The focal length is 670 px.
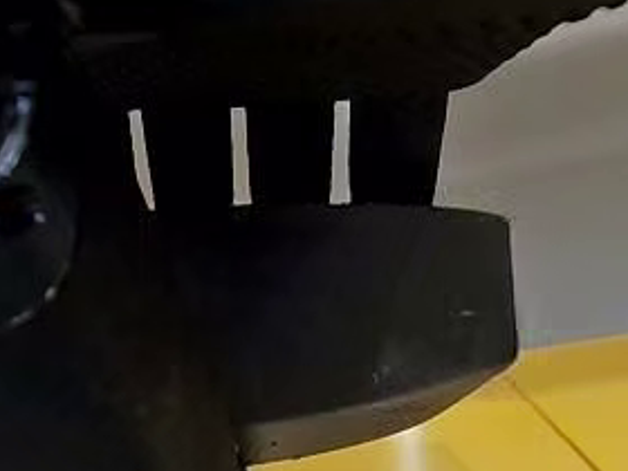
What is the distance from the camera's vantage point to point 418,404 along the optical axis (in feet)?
0.310

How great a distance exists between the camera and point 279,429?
0.084 meters

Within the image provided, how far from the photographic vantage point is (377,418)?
3.61 inches

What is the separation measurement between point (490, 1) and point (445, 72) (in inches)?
0.53

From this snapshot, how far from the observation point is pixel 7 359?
5.8 centimetres

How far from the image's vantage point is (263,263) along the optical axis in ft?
0.280

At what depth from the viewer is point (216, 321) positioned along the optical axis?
3.20 inches

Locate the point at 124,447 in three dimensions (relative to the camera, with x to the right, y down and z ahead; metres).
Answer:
(-0.020, 0.022, 0.065)

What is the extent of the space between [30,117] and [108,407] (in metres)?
0.028

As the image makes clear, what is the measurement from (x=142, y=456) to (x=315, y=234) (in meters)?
0.037

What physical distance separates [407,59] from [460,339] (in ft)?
0.139

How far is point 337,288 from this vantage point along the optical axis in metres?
0.089

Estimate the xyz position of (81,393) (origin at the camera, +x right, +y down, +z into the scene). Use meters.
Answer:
(-0.023, 0.015, 0.061)

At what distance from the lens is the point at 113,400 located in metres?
0.063

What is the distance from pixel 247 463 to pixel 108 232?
3.9 centimetres

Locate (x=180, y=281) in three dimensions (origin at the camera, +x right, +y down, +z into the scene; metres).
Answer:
(-0.016, 0.005, 0.079)

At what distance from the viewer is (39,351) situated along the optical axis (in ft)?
0.192
